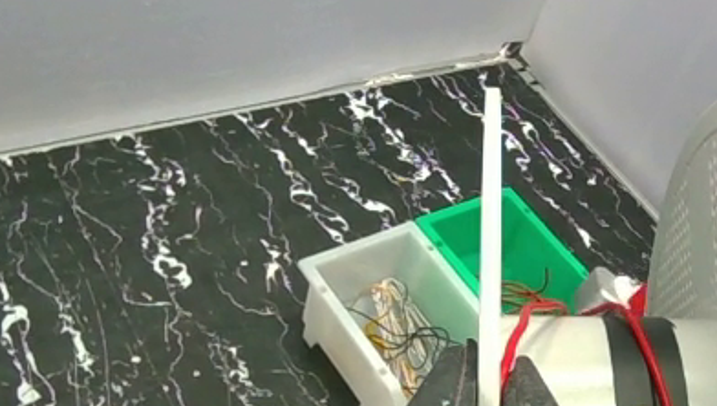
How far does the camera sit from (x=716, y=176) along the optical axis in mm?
194

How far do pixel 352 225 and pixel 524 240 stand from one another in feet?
0.577

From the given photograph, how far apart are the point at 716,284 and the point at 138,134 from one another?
0.743 metres

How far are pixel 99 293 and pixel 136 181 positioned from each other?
13.6 cm

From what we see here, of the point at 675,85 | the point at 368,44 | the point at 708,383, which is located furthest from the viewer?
the point at 368,44

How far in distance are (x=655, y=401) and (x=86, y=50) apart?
0.732 m

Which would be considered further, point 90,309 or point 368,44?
point 368,44

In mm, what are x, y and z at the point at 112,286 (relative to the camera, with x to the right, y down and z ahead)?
(-207, 74, 723)

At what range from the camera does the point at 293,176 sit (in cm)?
85.6

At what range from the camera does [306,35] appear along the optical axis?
917 millimetres

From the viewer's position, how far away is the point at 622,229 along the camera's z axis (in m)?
0.898

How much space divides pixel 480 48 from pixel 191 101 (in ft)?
1.317

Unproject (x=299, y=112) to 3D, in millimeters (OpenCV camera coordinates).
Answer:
(-62, -100, 931)

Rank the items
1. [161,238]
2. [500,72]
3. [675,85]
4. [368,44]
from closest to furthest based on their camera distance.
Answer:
[161,238] → [675,85] → [368,44] → [500,72]

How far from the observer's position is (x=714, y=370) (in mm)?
165

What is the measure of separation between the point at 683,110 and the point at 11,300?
28.47 inches

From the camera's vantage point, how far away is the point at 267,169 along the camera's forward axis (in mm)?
858

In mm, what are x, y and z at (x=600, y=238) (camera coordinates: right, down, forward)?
(278, 40, 877)

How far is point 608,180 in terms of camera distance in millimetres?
955

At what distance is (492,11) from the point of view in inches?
41.02

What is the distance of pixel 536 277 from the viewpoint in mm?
770

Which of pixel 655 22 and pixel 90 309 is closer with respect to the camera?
pixel 90 309

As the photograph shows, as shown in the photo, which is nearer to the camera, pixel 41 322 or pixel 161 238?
pixel 41 322
